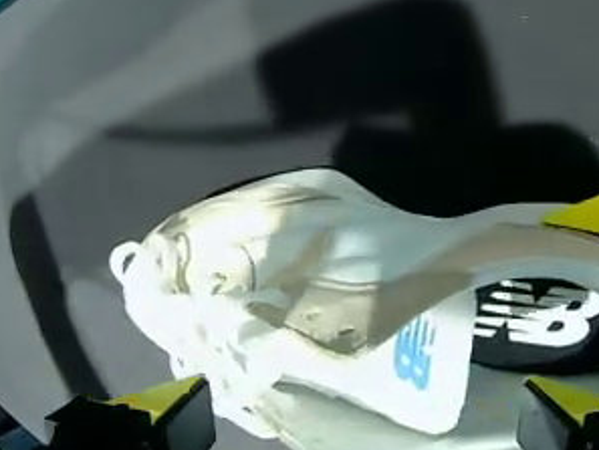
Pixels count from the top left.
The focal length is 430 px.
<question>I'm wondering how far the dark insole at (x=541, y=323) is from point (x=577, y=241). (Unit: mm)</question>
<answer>54</answer>
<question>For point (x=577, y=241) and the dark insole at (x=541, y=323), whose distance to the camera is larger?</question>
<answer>dark insole at (x=541, y=323)</answer>
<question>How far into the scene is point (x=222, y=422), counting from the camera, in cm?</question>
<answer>30.1</answer>
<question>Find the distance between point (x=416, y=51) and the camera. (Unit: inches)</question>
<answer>7.6</answer>
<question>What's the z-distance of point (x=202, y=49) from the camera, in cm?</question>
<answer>25.2</answer>
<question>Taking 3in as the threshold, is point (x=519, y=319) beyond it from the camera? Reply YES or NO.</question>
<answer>YES.</answer>
